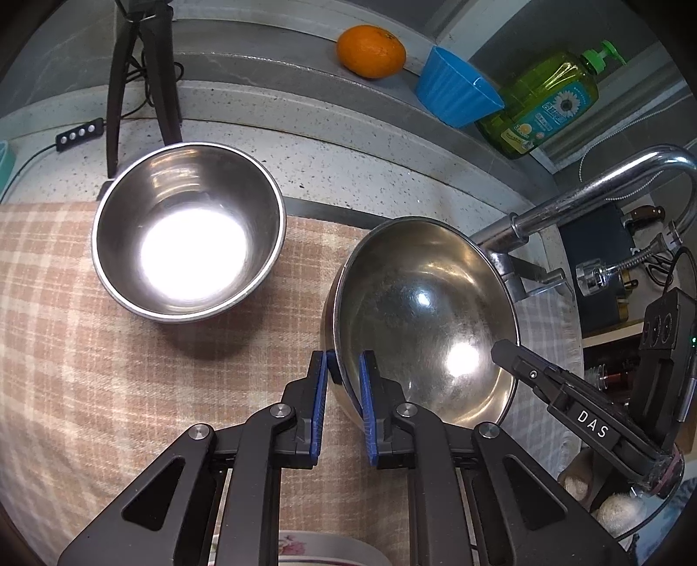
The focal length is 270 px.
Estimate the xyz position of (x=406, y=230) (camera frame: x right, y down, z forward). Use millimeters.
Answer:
(39, -36, 160)

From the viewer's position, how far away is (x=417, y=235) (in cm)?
16.7

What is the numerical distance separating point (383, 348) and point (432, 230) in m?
0.082

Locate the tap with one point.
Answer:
(587, 186)

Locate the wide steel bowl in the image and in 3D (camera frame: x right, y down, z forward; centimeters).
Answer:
(427, 314), at (5.7, 1.7, 17.5)

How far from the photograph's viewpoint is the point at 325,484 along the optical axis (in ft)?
0.498

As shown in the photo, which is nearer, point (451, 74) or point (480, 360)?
point (480, 360)

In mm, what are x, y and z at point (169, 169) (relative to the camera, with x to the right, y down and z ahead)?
(-108, -74, 127)

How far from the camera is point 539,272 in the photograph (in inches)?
16.39

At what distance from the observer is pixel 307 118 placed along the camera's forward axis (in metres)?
0.247

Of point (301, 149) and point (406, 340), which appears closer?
point (406, 340)

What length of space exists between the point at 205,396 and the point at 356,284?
118mm

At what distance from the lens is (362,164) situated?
0.298 metres

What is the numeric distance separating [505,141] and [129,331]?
0.468 m

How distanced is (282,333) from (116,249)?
0.120 meters

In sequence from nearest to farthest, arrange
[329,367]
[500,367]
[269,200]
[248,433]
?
[248,433] → [329,367] → [269,200] → [500,367]

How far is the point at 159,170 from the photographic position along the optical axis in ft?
0.403

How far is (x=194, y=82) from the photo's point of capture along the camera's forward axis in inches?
7.09

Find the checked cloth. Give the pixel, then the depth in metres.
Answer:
[130,370], 0.123 metres

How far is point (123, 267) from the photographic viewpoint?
0.112 metres
